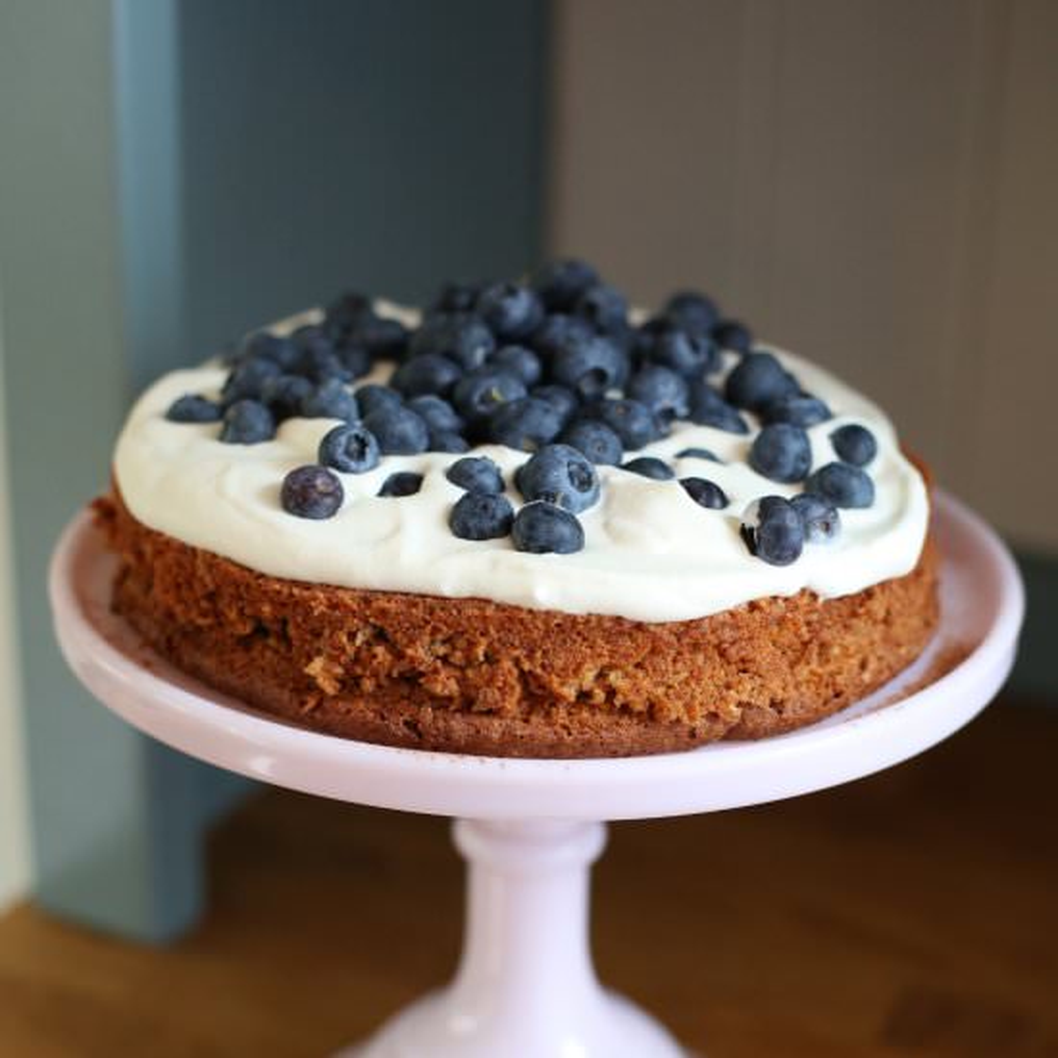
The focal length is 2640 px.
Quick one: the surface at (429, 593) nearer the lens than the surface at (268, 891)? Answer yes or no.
yes

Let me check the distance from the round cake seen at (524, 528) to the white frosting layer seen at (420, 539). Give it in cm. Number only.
2.5

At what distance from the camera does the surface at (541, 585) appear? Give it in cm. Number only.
60.4

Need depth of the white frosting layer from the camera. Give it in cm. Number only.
61.4

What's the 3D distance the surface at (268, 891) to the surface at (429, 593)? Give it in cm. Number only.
33.6

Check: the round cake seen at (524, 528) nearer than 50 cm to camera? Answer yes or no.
no

